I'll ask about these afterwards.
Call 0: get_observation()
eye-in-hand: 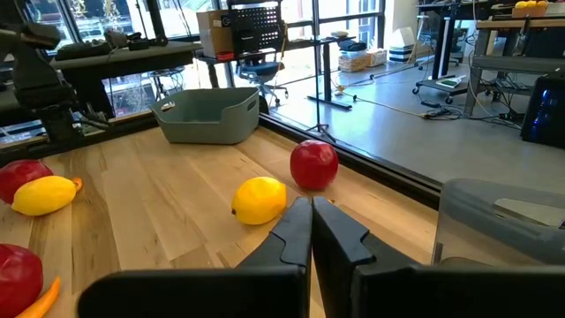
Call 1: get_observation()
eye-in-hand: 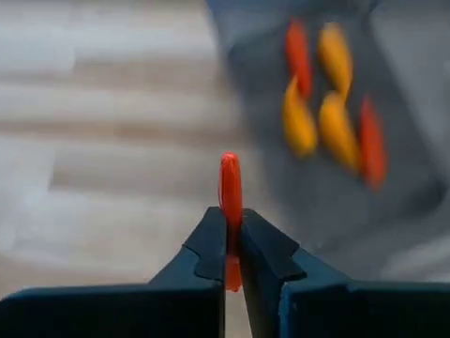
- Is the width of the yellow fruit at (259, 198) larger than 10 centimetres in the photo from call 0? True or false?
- False
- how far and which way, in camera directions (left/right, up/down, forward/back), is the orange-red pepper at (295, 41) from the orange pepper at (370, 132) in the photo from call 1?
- Left 5.0 centimetres, up 7.3 centimetres and forward 1.6 centimetres
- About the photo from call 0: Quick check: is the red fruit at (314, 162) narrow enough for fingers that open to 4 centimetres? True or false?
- False
